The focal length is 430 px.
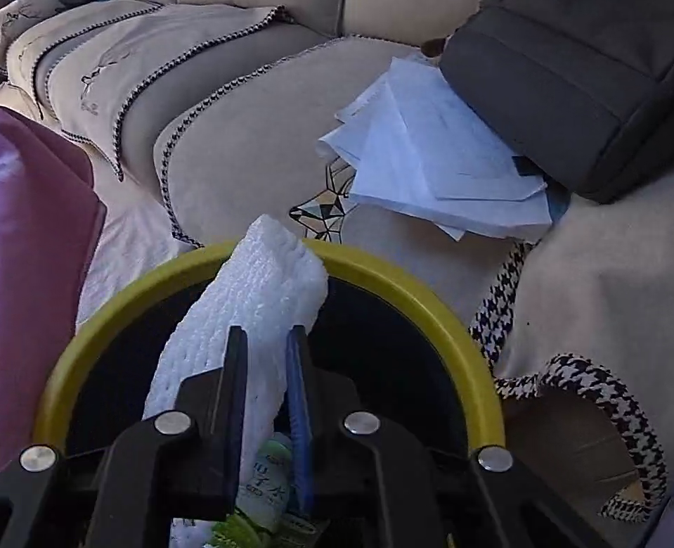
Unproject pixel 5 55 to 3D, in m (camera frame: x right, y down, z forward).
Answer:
(-1.457, -0.970, 1.321)

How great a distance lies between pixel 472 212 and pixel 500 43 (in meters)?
0.215

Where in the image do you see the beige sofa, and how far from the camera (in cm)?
(269, 20), 92.4 cm

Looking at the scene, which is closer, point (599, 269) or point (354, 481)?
point (354, 481)

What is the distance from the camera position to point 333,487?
0.067m

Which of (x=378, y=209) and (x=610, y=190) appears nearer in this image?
(x=610, y=190)

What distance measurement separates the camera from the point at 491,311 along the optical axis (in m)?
0.445

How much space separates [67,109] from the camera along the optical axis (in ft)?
3.077

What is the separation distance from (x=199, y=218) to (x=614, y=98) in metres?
0.607

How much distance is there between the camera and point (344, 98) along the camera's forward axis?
0.662 meters

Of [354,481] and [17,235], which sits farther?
[17,235]

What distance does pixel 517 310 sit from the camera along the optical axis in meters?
0.405

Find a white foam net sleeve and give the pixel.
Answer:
(248, 295)

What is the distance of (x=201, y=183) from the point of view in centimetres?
64.2

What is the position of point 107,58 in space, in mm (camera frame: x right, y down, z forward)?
(-563, -539, 873)

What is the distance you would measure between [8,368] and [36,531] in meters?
0.178

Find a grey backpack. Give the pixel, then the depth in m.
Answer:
(606, 55), 0.337 m

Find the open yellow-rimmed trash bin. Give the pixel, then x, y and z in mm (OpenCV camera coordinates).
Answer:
[452, 323], at (57, 25, 207)

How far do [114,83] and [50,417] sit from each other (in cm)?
86.2

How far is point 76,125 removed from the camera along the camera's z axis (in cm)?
92.3

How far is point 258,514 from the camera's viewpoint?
222 millimetres
